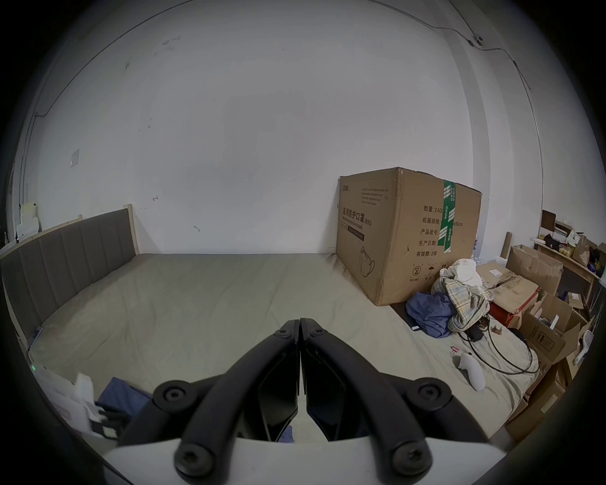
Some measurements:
What depth does the camera see pixel 146,268 at? Tell me briefly. -> It's 78.6 cm away.
Looking at this photo, is pixel 401,207 farther from the camera than pixel 208,227? -> Nope.
Which of pixel 220,209 and pixel 228,280 is the camera farther from? Tell me briefly. -> That's pixel 220,209.
Estimate the true distance between pixel 146,268 and pixel 367,218. Tell me briefly. -> Best guess: 122.2 cm.
Estimate the camera's range to pixel 367,218. Tell me briefly. -> 71.7 cm or so.
Distance of pixel 293,208 relative to pixel 228,280? Tell me briefly. -> 58.2 cm or so.
Report the point-to-point distance between pixel 220,209 and pixel 401,207. Tell me briefly. -> I'd say 98.5 cm.
Depth reading at pixel 293,208? Tell me briefly. -> Pixel 293,208 sits about 109.2 cm away.
